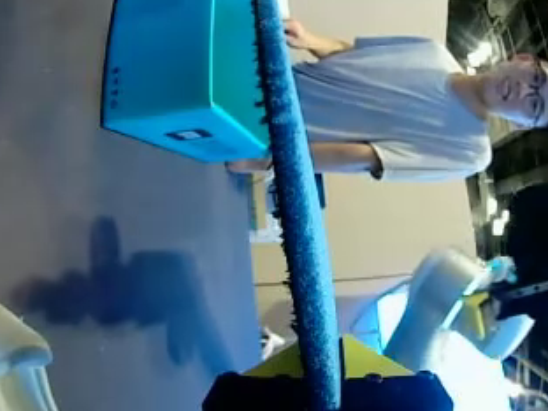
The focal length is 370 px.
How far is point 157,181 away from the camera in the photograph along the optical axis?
532 mm

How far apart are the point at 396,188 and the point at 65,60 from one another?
7.326 ft

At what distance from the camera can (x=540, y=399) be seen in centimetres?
393.3

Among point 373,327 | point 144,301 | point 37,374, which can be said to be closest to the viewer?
point 37,374

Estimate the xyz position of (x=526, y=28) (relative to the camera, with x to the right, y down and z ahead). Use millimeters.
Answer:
(3558, -2592, 4017)

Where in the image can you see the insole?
[297, 204]

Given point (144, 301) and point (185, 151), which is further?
point (185, 151)

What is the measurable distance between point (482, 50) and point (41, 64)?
6.24m

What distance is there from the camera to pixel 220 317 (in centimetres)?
74.9

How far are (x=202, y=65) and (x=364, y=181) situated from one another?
6.870 ft

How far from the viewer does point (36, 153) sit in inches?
11.29

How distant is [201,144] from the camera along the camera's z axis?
54.7 cm

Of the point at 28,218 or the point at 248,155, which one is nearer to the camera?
the point at 28,218

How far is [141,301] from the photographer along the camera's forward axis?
455 mm

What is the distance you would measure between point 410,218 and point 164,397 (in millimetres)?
2094

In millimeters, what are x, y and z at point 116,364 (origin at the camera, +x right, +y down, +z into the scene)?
(-187, 181, 375)

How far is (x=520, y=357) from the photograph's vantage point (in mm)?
4474

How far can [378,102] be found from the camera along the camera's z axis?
91.6cm
